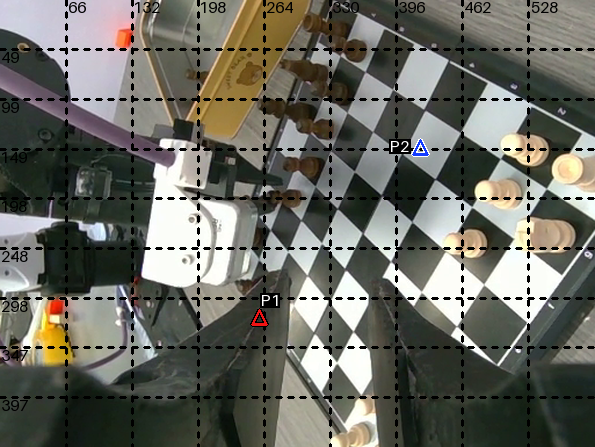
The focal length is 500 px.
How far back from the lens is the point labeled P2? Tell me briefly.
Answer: Approximately 31.5 centimetres.
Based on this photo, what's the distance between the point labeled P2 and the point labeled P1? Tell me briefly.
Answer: About 23.6 centimetres, straight-line.
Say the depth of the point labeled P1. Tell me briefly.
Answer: I'd estimate 10.6 centimetres.
